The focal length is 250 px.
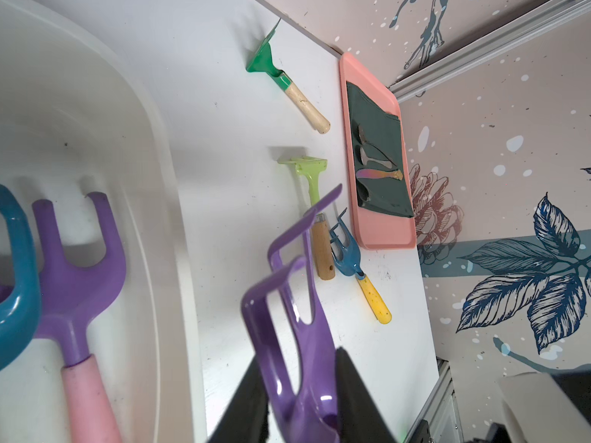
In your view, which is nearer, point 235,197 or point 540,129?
point 235,197

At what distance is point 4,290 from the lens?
0.478ft

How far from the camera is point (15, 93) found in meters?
0.17

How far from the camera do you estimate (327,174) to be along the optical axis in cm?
42.1

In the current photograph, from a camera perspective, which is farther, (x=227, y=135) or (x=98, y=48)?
(x=227, y=135)

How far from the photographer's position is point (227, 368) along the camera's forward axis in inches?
10.09

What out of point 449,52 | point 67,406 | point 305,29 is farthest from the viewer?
point 449,52

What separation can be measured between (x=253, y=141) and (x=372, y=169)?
296 millimetres

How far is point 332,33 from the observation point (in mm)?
511

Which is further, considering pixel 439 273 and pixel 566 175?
pixel 439 273

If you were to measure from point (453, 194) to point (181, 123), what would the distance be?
2.194 feet

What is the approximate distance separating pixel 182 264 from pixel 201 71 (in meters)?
0.22

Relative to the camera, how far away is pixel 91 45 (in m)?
0.14

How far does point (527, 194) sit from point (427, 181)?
21.8 cm

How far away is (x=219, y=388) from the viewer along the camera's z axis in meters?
0.25

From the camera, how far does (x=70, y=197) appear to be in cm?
18.9

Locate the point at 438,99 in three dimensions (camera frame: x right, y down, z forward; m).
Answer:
(0.386, -0.308, 0.669)

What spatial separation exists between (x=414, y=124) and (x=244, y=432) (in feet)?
2.64

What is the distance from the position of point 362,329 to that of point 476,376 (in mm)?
475

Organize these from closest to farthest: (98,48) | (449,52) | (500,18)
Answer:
1. (98,48)
2. (500,18)
3. (449,52)

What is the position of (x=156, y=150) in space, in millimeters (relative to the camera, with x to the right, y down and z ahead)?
(-86, -42, 161)

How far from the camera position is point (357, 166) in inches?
18.76

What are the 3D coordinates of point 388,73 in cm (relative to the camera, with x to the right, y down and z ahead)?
(25.6, -38.1, 68.3)
